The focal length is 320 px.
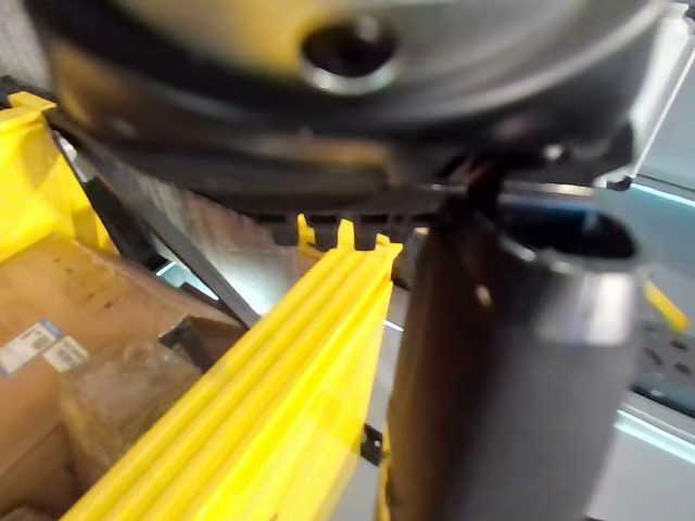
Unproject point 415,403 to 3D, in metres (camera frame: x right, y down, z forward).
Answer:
(0.011, 0.025, 0.065)

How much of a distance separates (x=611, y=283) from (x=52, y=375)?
49.3 centimetres

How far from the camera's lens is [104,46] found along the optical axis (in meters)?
0.037

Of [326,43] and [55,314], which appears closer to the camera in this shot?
[326,43]

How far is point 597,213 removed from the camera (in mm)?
52

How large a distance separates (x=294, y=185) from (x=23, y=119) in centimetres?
60.3

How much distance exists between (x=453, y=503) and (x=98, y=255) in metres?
0.581

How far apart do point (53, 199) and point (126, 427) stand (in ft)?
1.352

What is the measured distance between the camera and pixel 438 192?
5.7cm

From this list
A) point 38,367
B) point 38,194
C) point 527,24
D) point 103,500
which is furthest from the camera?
point 38,194

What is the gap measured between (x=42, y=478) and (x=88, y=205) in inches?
16.33

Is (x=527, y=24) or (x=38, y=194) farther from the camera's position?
(x=38, y=194)

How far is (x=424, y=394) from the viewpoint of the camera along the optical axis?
62mm

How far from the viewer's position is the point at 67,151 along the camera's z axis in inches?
19.07

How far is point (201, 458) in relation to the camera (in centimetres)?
14.5

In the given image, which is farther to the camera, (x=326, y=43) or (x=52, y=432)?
(x=52, y=432)

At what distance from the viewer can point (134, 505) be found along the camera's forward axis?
13.1cm

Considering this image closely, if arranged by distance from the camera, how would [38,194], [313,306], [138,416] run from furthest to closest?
1. [38,194]
2. [138,416]
3. [313,306]

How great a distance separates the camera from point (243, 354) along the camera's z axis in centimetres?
18.8

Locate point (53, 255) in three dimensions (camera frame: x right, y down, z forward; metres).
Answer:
(-0.445, -0.036, 0.471)

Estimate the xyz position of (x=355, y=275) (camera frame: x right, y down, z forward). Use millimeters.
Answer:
(-3, -3, 229)

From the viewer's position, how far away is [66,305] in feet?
1.356

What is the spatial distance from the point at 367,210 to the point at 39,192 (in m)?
0.634
